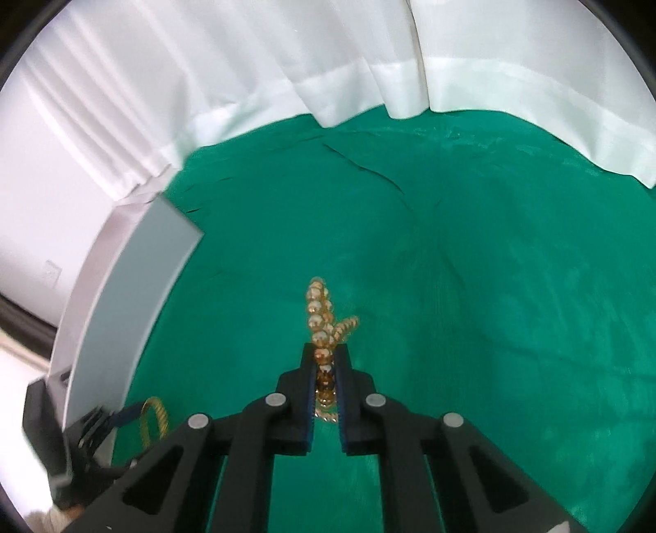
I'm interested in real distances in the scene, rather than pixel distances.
What's the spatial distance between pixel (417, 291) and pixel (242, 261)?
approximately 183 mm
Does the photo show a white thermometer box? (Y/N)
N
If you stretched a string from pixel (253, 370) straight to pixel (504, 290), how long would it be?
approximately 212 mm
